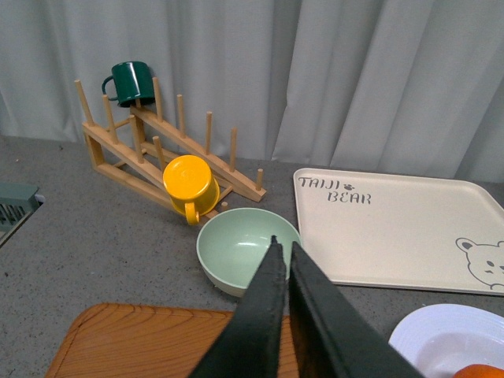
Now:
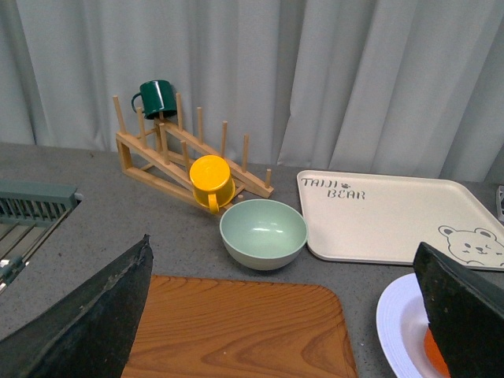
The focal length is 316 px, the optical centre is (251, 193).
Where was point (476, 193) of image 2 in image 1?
[497, 196]
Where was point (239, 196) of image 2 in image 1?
[223, 203]
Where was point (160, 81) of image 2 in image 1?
[135, 63]
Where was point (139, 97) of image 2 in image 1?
[111, 81]
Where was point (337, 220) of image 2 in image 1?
[338, 231]
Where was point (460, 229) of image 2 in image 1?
[481, 242]
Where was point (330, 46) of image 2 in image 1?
[335, 23]
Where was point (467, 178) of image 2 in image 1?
[486, 178]
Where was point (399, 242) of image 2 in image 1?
[411, 259]
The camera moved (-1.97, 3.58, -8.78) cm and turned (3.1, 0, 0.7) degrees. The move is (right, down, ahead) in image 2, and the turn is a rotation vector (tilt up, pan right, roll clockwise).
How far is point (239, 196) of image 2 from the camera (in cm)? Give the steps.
Match in image 1: (223, 203)
Lens distortion: small
Without the rotation = (223, 203) rotated by (-3.1, 0, -0.7) degrees = (223, 221)
Shift in y = 221 - 196 = 25 px
Pixels from centre = 221 - 193 = 28 px
Depth = (focal length * move down - pixels from centre * move ahead) / shift = (316 * 3.58 - 28 * (-8.78)) / 25 = (1131.28 - (-245.84)) / 25 = 1377.12 / 25 = 55.1 cm
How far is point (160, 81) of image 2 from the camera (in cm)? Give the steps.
Match in image 1: (135, 63)
Lens distortion: small
Without the rotation = (135, 63) rotated by (-3.1, 0, -0.7) degrees = (136, 84)
Shift in x = 136 - 160 = -24 px
Pixels from centre = 136 - 251 = -115 px
Depth = (focal length * move right - pixels from centre * move ahead) / shift = (316 * (-1.97) - (-115) * (-8.78)) / (-24) = (-622.52 - 1009.7) / (-24) = -1632.22 / (-24) = 68.0 cm
